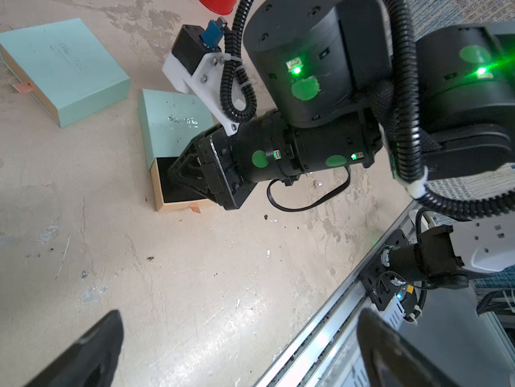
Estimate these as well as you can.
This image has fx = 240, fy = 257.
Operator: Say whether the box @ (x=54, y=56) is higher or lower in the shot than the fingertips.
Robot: The box @ (x=54, y=56) is higher in the shot.
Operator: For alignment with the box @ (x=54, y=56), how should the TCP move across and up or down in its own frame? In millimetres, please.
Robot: Move the gripper 191 millimetres left and 86 millimetres up.
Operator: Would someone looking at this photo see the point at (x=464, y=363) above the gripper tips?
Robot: No.
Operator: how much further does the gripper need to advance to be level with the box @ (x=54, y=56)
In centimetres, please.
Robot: Looks like 21.0 centimetres.
